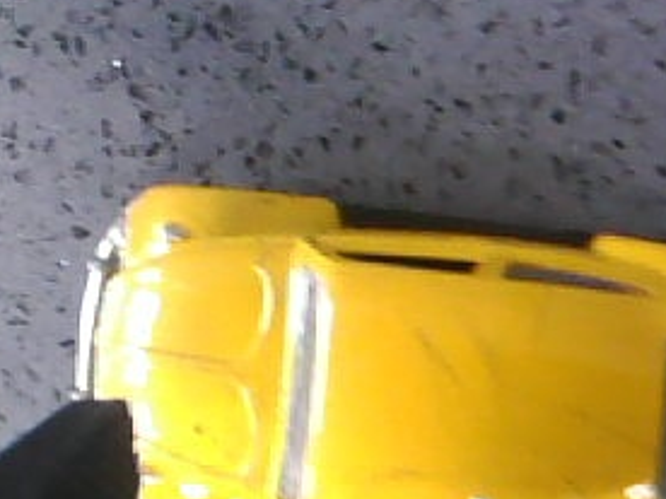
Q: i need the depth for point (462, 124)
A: approx. 18 cm
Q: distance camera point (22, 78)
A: approx. 20 cm
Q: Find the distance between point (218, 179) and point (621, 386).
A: approx. 8 cm
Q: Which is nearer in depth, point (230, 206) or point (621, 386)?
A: point (621, 386)
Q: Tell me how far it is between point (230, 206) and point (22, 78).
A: approx. 5 cm
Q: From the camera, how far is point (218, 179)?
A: approx. 19 cm
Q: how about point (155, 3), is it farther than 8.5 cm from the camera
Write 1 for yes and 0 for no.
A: 1
